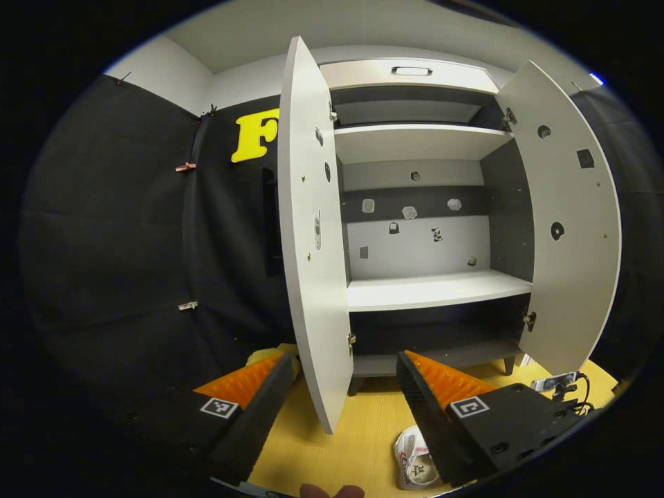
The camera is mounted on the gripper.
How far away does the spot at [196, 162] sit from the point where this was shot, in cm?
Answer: 88.0
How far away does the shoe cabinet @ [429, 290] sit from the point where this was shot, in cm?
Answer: 50.6
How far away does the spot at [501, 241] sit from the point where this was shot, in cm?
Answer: 55.0
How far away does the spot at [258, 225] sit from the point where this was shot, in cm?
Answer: 93.2
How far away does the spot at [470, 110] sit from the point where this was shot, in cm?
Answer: 49.0
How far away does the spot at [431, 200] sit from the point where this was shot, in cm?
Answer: 66.7
